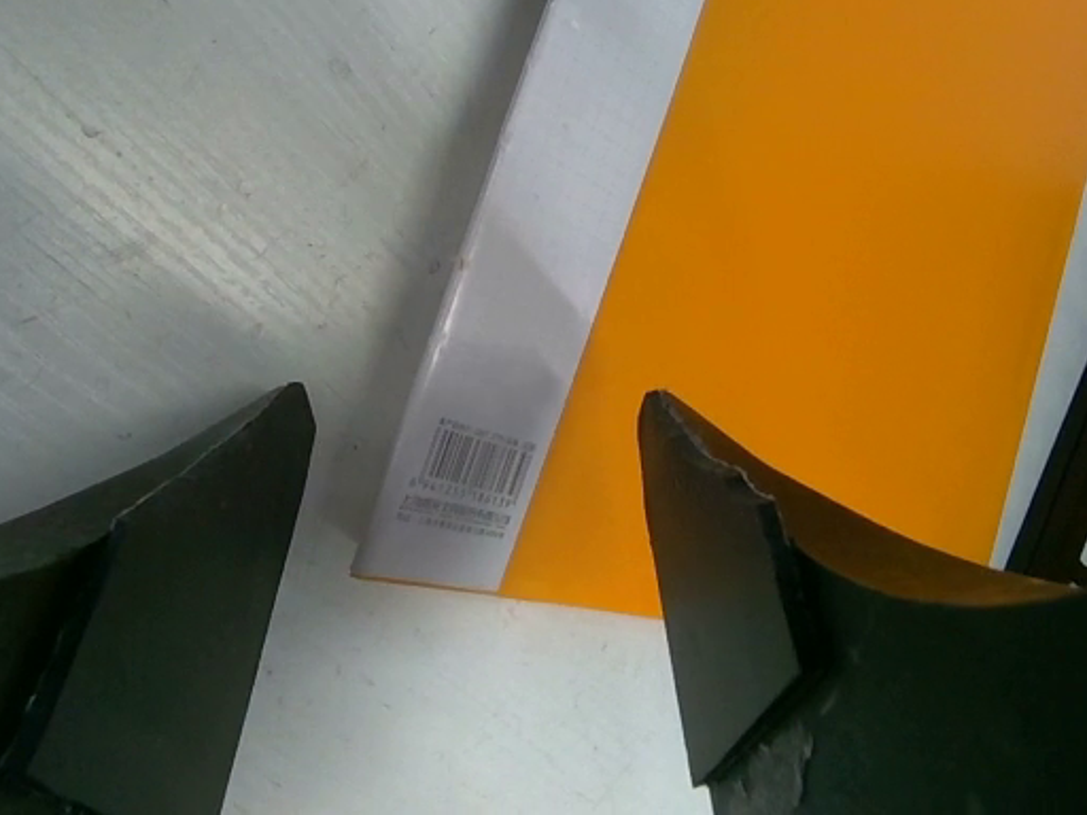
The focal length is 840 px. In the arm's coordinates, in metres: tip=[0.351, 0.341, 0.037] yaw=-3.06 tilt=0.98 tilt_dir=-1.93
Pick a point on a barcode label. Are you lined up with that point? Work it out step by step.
Barcode label: at (472, 480)
Where the gripper would land if lowered vertically: (451, 405)
Gap right in the picture ≈ 0.007 m
Gap up in the picture ≈ -0.016 m
Picture right, in the arm's axes = (cos(yaw), sin(yaw)) = (cos(-3.06), sin(-3.06)) = (-0.997, -0.082)
Picture up, in the arm's axes = (-sin(yaw), cos(yaw)) = (0.082, -0.997)
Move = gap right * picture right + gap up * picture up = 0.007 * (-0.997, -0.082) + (-0.016) * (0.082, -0.997) = (-0.008, 0.015) m
Goal = tip + move = (0.351, 0.341) + (-0.008, 0.015) = (0.343, 0.356) m
Distance to move = sqrt((-0.008)^2 + 0.015^2) = 0.017 m
Lined up (within 0.02 m)? 0.017 < 0.02, so yes
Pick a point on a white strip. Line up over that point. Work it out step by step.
White strip: at (567, 155)
Where the gripper would land if lowered vertically: (451, 405)
Gap right in the picture ≈ 0.023 m
Gap up in the picture ≈ 0.047 m
Picture right, in the arm's axes = (cos(yaw), sin(yaw)) = (cos(-3.06), sin(-3.06)) = (-0.997, -0.082)
Picture up, in the arm's axes = (-sin(yaw), cos(yaw)) = (0.082, -0.997)
Move = gap right * picture right + gap up * picture up = 0.023 * (-0.997, -0.082) + 0.047 * (0.082, -0.997) = (-0.019, -0.049) m
Goal = tip + move = (0.351, 0.341) + (-0.019, -0.049) = (0.332, 0.292) m
Distance to move = sqrt((-0.019)^2 + (-0.049)^2) = 0.053 m
Lined up before the move (within 0.02 m)? 0.053 >= 0.02, so no
